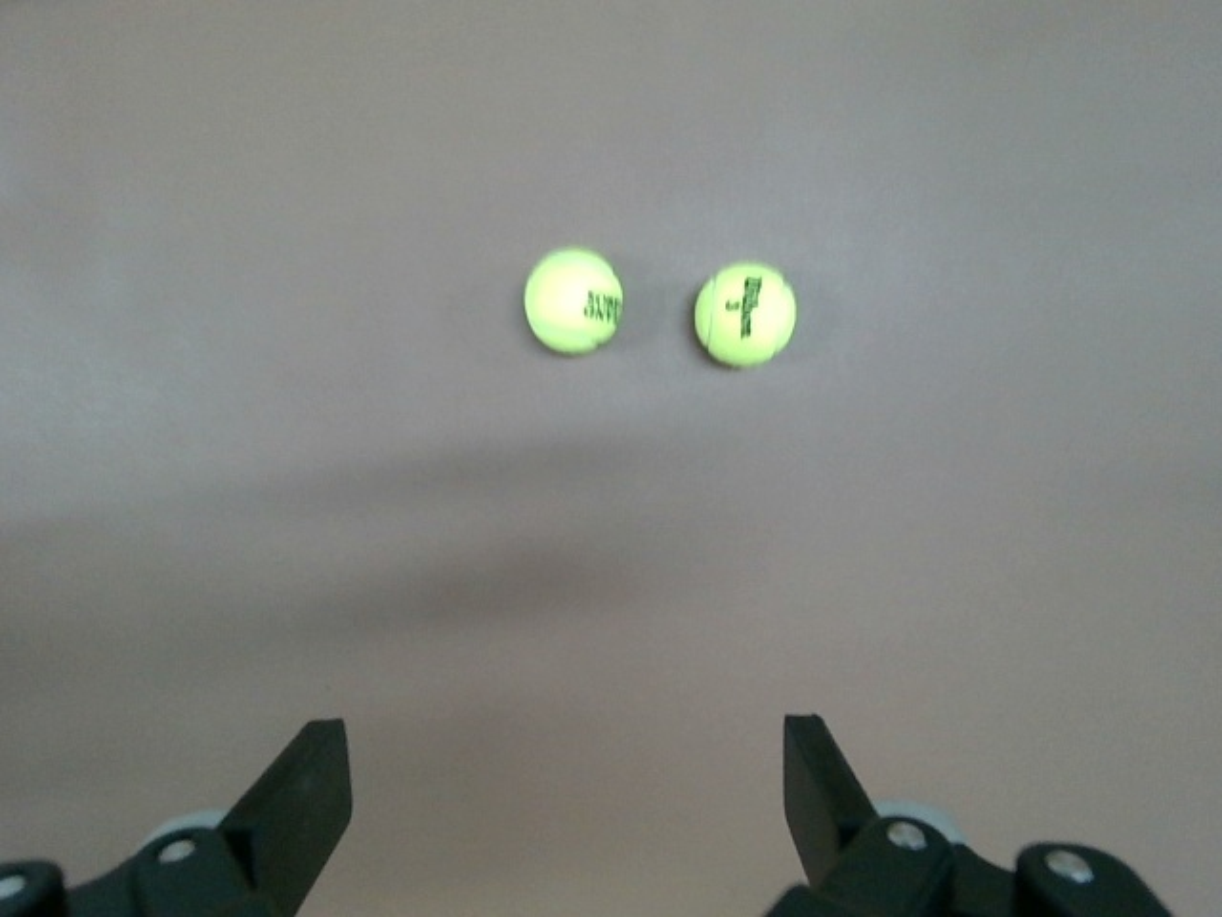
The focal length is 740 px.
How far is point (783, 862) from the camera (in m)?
0.595
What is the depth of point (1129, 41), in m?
0.510
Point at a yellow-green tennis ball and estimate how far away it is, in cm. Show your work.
Location: (575, 295)
Opposite edges: (573, 249), (573, 354)
Apparent size = 354 - 249 = 105 px
Physical size ~ 7.0 cm
Distance = focal length * physical size / apparent size = 740 * 7.0 / 105 = 49.3 cm
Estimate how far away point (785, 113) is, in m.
0.522
